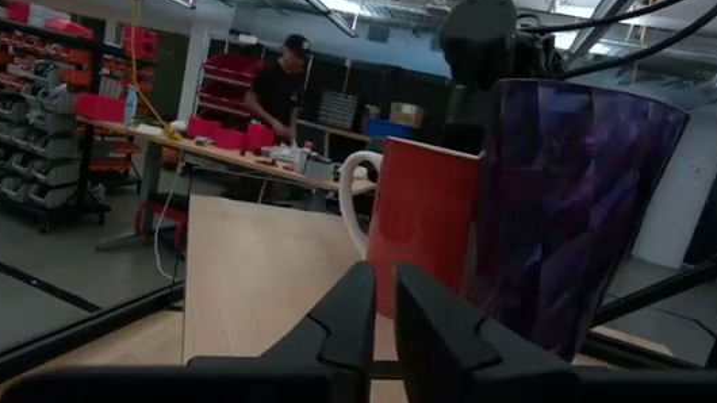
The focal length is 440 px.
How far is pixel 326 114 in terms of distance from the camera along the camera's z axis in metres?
4.769

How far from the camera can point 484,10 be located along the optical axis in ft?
1.235

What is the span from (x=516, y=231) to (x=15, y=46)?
4.433 m

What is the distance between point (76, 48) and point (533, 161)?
3899 millimetres

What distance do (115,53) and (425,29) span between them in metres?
3.199

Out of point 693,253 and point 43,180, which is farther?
point 693,253

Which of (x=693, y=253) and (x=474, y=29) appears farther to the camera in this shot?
(x=693, y=253)

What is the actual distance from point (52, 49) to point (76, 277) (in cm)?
190.9

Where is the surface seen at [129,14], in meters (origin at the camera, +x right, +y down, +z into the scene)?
(-2.657, -2.166, 5.023)

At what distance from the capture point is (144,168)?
11.274 ft

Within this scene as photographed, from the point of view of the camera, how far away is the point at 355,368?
5.9 centimetres

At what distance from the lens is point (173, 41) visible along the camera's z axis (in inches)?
200.62

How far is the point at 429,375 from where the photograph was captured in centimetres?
7.6

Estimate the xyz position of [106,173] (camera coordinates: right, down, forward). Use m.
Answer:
(-2.094, -0.229, 3.579)

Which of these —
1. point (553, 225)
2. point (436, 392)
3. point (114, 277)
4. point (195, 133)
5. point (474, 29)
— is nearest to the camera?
point (436, 392)

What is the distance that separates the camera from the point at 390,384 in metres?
0.218

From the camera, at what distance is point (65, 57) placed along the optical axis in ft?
10.652
